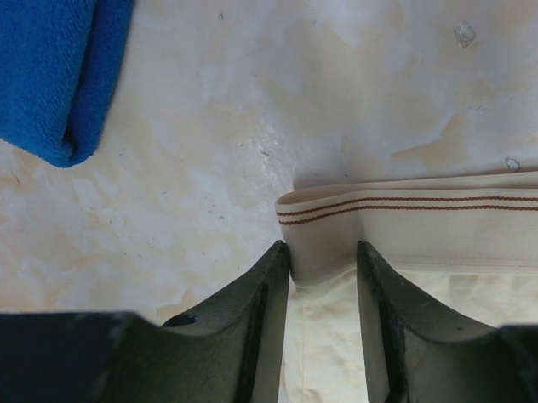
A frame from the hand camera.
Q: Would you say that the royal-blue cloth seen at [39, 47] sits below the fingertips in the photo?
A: No.
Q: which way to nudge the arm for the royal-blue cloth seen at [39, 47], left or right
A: Left.
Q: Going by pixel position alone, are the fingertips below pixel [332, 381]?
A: No.
